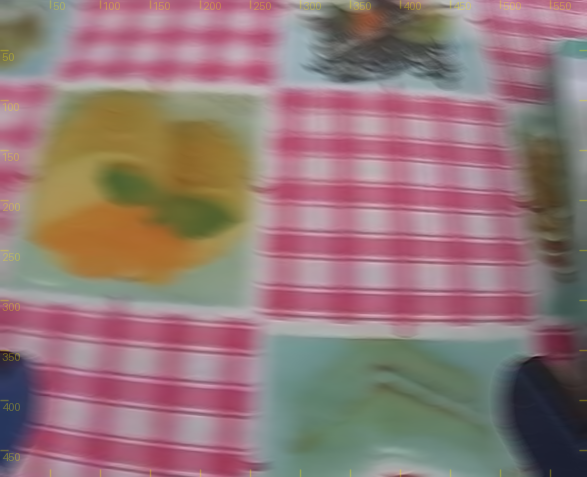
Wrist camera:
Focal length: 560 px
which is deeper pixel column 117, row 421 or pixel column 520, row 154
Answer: pixel column 520, row 154
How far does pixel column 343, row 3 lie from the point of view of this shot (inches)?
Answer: 12.3 inches
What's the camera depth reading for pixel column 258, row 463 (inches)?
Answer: 8.2 inches
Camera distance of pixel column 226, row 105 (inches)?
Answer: 11.0 inches
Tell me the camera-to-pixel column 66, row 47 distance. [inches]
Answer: 11.6 inches
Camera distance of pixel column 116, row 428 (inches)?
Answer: 8.4 inches
